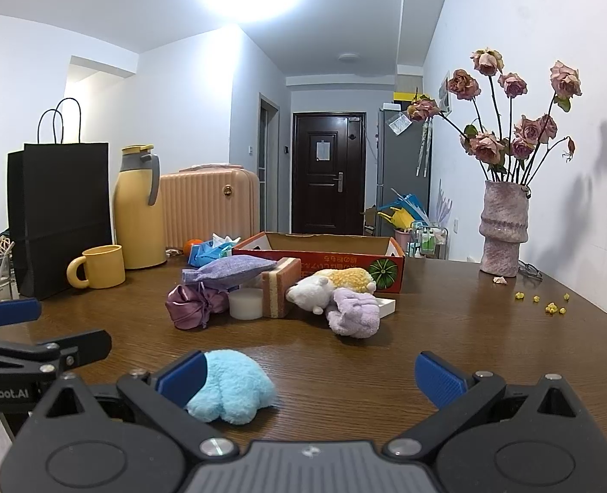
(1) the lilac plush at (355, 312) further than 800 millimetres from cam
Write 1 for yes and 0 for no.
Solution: 0
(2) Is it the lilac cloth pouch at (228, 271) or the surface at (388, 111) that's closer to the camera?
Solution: lilac cloth pouch at (228, 271)
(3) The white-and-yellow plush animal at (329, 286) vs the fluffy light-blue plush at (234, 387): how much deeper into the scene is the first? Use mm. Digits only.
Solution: 204
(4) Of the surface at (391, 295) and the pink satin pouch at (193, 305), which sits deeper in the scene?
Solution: surface at (391, 295)
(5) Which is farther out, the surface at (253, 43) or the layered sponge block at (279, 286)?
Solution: surface at (253, 43)
